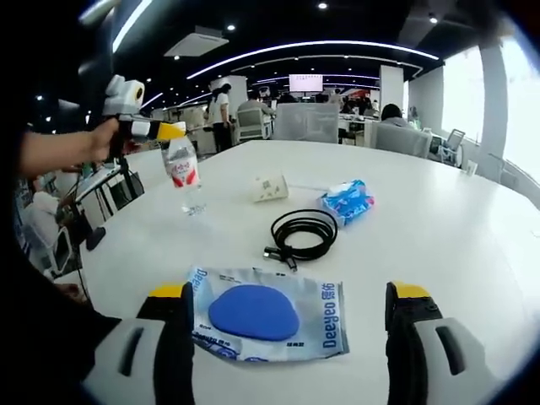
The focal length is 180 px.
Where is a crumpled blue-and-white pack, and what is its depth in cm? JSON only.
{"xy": [348, 199], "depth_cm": 36.9}
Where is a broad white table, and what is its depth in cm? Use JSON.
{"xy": [439, 219], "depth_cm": 33.0}
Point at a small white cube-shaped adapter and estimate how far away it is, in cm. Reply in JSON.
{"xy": [271, 187], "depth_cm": 41.6}
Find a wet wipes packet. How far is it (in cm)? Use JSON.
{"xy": [268, 312], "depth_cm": 19.2}
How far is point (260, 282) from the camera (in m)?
0.234
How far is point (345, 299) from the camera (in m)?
0.211
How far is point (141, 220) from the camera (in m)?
0.398
